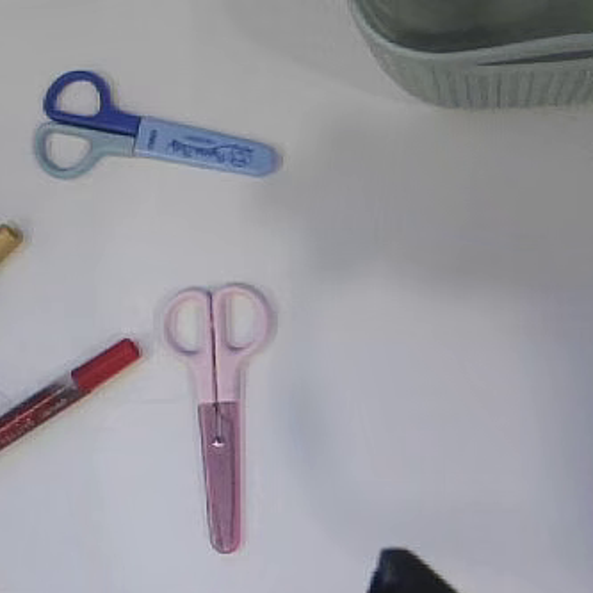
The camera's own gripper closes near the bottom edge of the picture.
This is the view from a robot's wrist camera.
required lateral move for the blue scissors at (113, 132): Left
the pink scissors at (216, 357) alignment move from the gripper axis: 3 cm to the right, 8 cm down
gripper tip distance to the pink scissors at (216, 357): 29 cm
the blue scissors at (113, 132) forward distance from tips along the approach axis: 34 cm
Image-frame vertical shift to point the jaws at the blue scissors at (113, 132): Up
